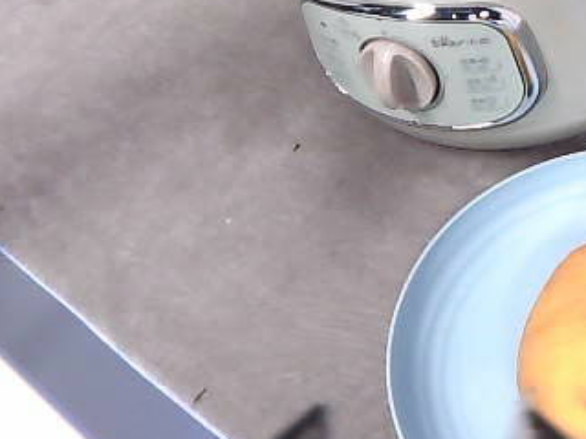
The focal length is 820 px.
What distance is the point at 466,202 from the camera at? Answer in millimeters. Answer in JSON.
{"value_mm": 430}
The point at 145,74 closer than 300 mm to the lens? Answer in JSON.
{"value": false}
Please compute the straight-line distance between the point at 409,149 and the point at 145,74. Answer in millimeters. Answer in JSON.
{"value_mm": 217}
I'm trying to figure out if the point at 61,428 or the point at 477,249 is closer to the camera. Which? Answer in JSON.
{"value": "point at 477,249"}
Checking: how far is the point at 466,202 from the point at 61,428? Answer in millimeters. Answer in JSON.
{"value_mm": 249}
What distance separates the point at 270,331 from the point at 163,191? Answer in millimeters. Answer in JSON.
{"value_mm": 134}
